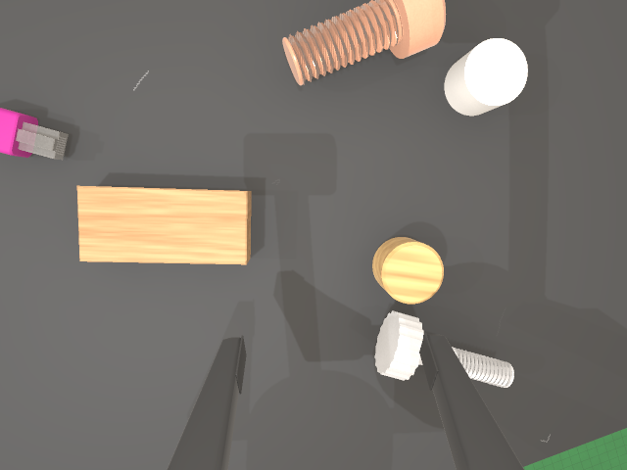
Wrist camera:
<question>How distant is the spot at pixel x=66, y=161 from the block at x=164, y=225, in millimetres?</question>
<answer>58</answer>
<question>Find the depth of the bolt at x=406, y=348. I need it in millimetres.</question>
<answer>162</answer>
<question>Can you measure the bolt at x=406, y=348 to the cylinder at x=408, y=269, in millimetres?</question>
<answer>33</answer>
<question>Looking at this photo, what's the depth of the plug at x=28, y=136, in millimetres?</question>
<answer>159</answer>
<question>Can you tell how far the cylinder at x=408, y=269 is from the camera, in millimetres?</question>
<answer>165</answer>
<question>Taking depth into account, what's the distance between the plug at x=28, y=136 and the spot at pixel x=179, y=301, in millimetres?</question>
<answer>93</answer>
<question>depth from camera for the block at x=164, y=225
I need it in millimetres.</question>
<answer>161</answer>
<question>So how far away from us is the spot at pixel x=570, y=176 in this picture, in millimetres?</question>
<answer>187</answer>
